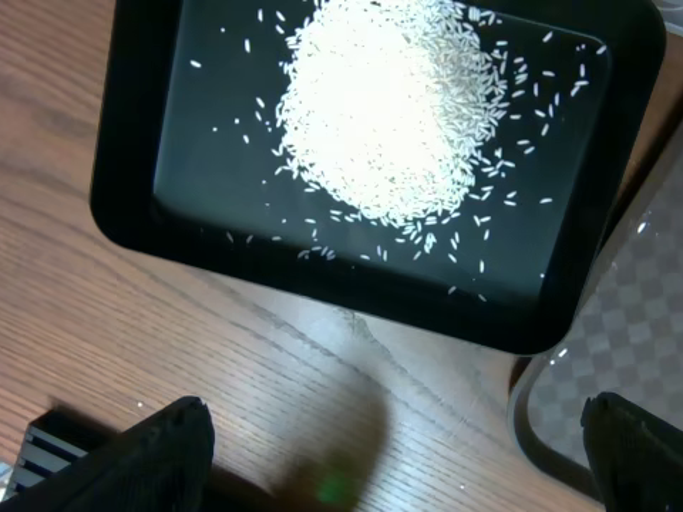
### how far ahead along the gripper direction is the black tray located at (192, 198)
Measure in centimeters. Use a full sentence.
The approach depth from the fingertips to the black tray located at (192, 198) is about 20.3 cm.

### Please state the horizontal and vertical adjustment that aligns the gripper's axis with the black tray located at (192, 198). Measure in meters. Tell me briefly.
Move the gripper 0.125 m left and 0.021 m down.

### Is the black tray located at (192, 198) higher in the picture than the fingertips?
Yes.

